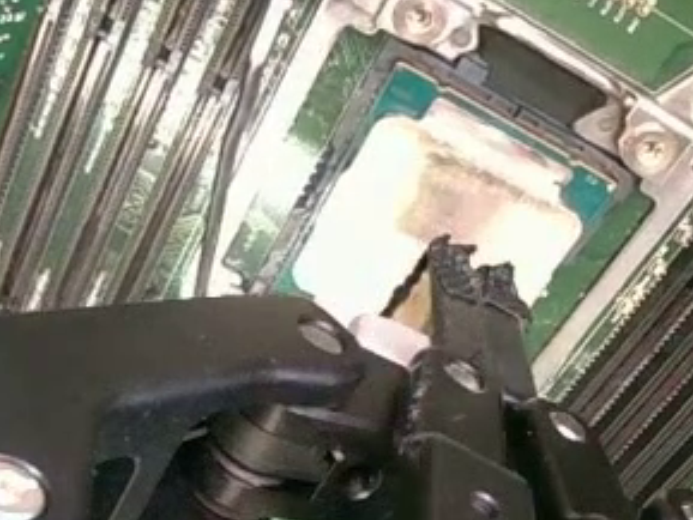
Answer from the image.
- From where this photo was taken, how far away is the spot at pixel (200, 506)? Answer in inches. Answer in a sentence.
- The distance from the camera to the spot at pixel (200, 506) is 4.2 in.
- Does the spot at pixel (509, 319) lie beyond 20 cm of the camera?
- nope
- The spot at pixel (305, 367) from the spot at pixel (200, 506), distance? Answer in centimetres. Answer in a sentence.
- The distance separating the spot at pixel (305, 367) and the spot at pixel (200, 506) is roughly 2.0 cm.
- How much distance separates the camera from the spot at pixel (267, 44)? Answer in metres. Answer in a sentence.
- The z-distance from the camera to the spot at pixel (267, 44) is 0.166 m.
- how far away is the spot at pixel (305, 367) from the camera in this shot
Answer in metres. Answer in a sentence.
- The spot at pixel (305, 367) appears at a camera distance of 0.106 m.
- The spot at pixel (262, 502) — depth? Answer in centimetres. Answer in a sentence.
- The spot at pixel (262, 502) sits 10.7 cm from the camera.
